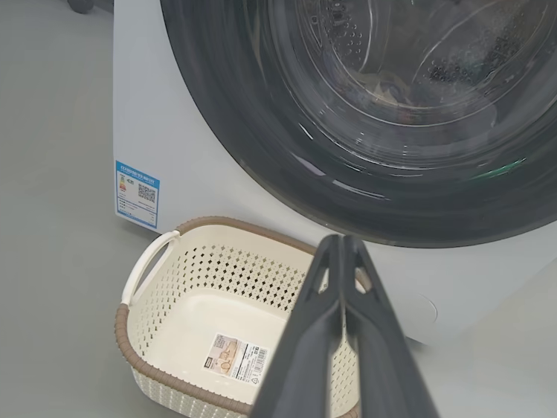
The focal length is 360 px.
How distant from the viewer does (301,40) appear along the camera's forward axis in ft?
1.22

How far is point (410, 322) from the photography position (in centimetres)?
56.7

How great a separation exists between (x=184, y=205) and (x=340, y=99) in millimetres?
291

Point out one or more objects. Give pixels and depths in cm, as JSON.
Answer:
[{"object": "basket", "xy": [184, 298], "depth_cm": 53.4}]

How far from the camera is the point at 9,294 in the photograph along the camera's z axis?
470 mm

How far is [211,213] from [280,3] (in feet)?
0.98

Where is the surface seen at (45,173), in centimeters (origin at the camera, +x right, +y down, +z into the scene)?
(-34.2, -5.3, 58.6)

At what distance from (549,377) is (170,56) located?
36.93 inches

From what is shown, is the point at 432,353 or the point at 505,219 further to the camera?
the point at 432,353

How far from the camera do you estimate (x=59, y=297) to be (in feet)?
1.60

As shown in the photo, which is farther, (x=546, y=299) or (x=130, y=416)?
(x=546, y=299)

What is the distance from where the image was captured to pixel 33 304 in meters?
0.47

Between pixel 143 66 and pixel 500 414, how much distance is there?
79.2 centimetres

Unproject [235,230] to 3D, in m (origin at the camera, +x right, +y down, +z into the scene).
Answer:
(-0.057, 0.032, 0.533)

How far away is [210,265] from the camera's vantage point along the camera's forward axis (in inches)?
21.60

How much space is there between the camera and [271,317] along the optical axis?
557 mm

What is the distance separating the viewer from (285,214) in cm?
51.1

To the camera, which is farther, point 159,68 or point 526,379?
point 526,379
